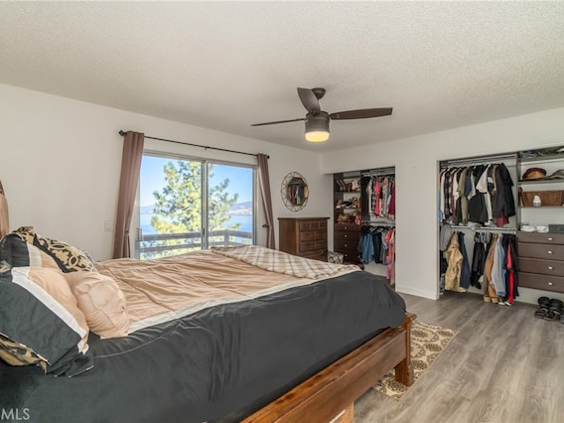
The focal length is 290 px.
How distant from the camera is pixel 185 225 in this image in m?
3.87

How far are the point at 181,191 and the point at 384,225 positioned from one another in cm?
357

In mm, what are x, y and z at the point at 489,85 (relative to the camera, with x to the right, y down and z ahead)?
(1909, -1159, 2672)

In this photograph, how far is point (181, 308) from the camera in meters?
1.42

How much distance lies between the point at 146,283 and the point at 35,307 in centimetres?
104

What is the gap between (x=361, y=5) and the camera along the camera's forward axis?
5.23 feet

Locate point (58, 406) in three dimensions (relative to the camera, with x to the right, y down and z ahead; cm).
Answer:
(-67, 58, 85)

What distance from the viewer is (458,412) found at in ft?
6.00

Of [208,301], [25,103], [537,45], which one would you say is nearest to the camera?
[208,301]

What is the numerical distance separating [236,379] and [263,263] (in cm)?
127

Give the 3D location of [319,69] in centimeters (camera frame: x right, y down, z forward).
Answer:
(30, -114, 231)

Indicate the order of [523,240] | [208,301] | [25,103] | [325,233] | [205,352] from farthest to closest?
[325,233] > [523,240] > [25,103] > [208,301] > [205,352]

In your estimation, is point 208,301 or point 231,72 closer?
point 208,301

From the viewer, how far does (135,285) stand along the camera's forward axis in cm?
184

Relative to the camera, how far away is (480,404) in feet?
6.24

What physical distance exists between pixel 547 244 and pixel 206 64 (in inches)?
167

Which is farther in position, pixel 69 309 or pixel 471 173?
pixel 471 173

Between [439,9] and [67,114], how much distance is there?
3.40 meters

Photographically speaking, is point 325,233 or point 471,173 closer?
point 471,173

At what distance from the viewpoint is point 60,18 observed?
1708 millimetres

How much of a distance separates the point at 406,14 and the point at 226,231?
3.40 metres

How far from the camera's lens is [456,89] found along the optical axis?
2.76m

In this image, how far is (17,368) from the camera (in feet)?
2.91
